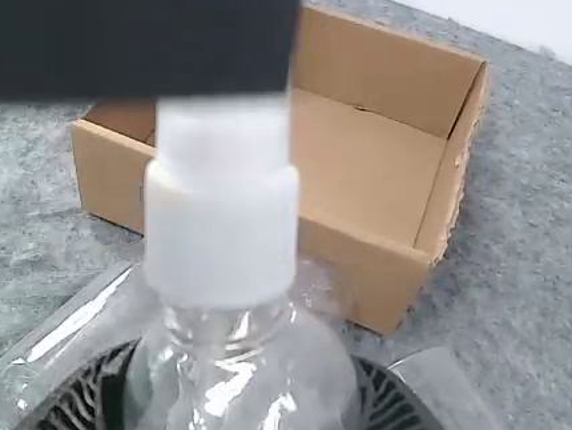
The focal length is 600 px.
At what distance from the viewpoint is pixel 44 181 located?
288mm

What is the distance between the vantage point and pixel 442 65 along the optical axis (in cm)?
35.2

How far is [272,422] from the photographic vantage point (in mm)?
99

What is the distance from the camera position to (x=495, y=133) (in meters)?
0.364

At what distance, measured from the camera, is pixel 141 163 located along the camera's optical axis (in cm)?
25.0

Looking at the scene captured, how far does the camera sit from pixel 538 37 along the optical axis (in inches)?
18.31

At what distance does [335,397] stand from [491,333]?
182 millimetres

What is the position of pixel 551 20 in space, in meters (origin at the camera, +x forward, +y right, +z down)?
(0.457, 0.187, -0.138)

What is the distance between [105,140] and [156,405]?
0.169m

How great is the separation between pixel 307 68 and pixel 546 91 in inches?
5.92

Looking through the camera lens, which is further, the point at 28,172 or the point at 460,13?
the point at 460,13

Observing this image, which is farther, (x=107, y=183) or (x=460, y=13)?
(x=460, y=13)

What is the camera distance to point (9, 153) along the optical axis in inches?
11.74

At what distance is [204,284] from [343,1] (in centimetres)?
43.4

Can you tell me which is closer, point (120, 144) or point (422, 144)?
point (120, 144)

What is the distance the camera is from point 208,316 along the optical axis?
9.1cm

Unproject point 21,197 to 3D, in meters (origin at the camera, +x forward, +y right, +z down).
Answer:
(0.279, -0.126, -0.008)

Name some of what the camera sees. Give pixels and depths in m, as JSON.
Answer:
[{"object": "bottle", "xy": [233, 421], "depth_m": 0.098}]
